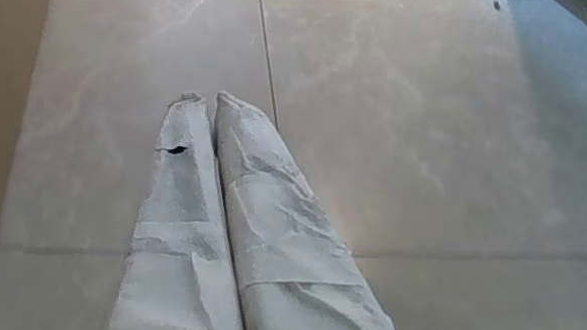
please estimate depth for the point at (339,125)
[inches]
~41.8 inches
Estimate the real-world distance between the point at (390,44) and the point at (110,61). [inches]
~19.4 inches
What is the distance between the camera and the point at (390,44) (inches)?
~47.9 inches
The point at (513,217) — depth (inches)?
~38.9 inches
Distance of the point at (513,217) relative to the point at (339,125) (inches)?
~10.8 inches
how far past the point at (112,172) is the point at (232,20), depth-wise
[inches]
~10.8 inches
